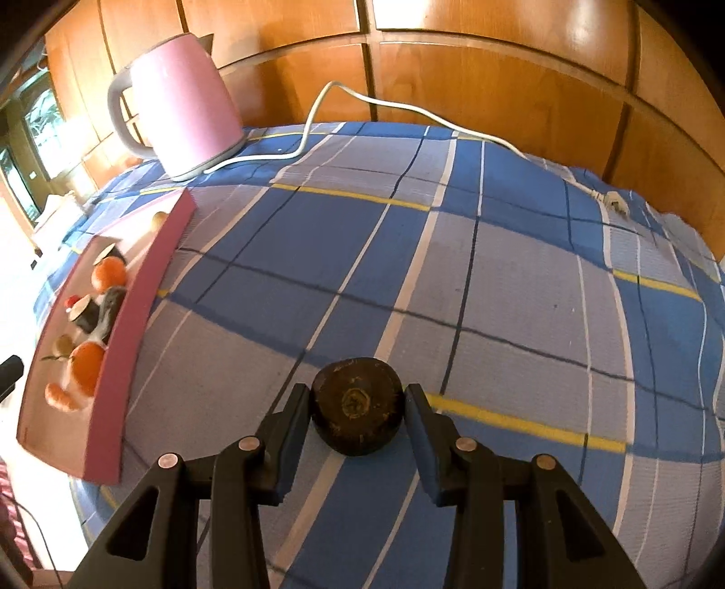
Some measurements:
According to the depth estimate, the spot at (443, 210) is 21 cm from the camera.
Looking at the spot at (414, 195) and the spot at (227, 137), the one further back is the spot at (227, 137).
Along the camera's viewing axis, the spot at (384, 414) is 10 cm out.
